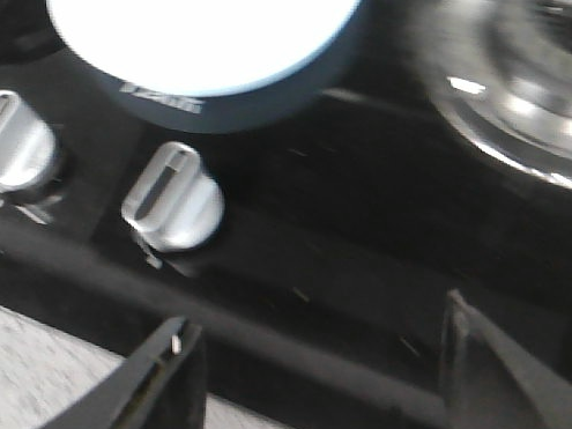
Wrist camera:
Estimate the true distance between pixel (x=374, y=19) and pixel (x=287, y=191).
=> Approx. 121mm.
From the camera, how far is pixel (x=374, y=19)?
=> Approx. 332mm.
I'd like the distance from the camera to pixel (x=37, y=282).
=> Approx. 294mm.
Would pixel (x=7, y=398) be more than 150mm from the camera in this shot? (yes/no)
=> Yes.
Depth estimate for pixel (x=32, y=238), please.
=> Approx. 303mm.
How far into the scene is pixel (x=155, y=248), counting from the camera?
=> Approx. 278mm.
